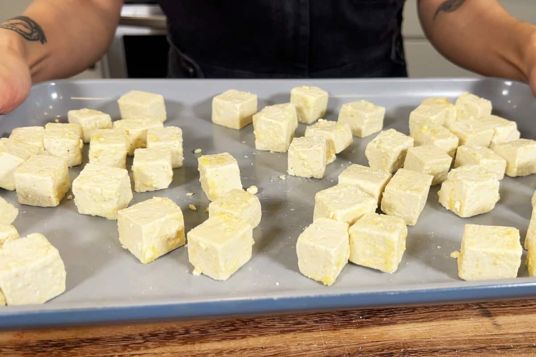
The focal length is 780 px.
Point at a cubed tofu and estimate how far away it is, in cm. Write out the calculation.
Location: (151, 228)
Opposite edges: (119, 238), (184, 219)
Span in pixels = √((184 - 119)² + (238 - 219)²) = 68 px
Real span ≈ 3.0 cm
Depth = focal length × real span / span in pixels = 780 × 3.0 / 68 = 34.4 cm
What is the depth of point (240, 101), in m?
0.45
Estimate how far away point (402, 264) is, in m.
0.35
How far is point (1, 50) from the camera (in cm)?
42.2
